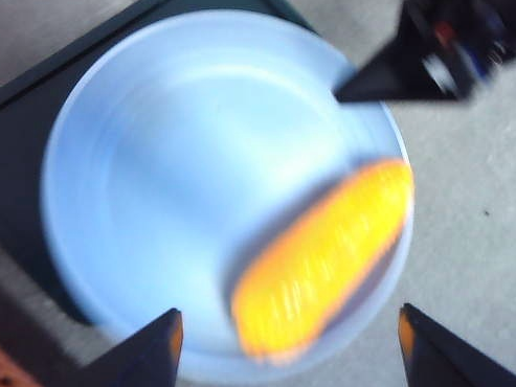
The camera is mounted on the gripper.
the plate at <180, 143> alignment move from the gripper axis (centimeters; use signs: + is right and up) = (-7.1, 0.3)
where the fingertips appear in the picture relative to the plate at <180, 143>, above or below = below
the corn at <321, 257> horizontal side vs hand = right
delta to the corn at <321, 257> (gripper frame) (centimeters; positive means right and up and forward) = (1.5, -5.0, 13.5)
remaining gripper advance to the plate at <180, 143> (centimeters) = 18.7
